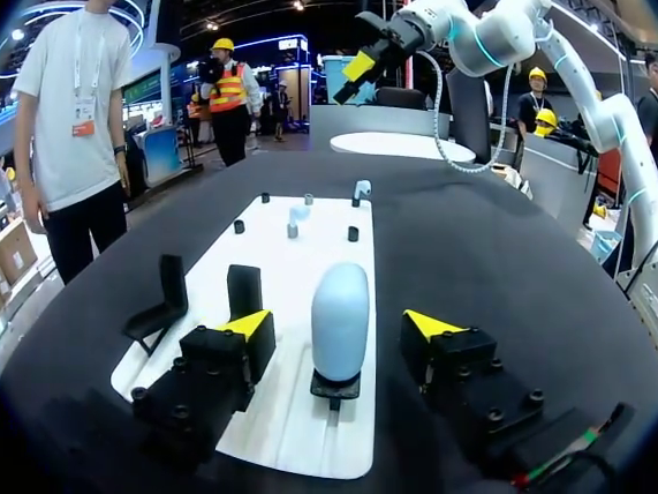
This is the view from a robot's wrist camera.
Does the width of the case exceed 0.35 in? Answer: yes
